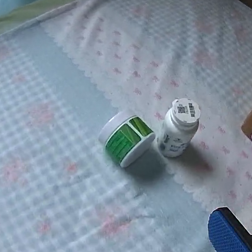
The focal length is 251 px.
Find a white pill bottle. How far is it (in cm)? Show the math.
Location: (178, 127)
Endpoints: (163, 120), (193, 136)
Apparent size = sqrt((193 - 163)^2 + (136 - 120)^2) = 34 px
Physical size ≈ 4.7 cm
Distance from the camera = focal length * physical size / apparent size = 251 * 4.7 / 34 = 34.7 cm
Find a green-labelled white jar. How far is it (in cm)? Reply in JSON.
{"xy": [127, 140], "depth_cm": 33.8}
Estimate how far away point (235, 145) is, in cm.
39.7
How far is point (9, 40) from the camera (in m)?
0.51
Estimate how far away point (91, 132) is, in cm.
41.0
